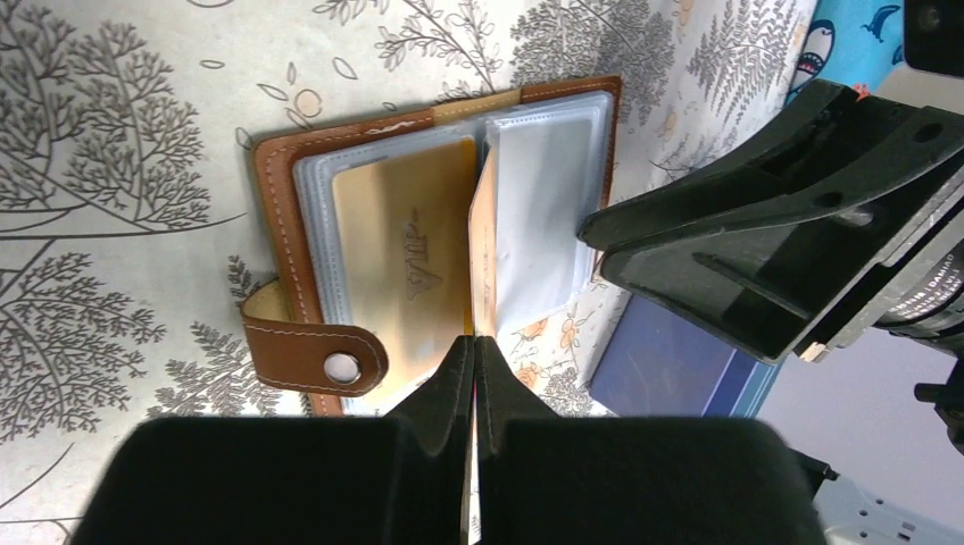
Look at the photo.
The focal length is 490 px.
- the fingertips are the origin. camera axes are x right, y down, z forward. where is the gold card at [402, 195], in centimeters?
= -2.3, -4.4, 0.2
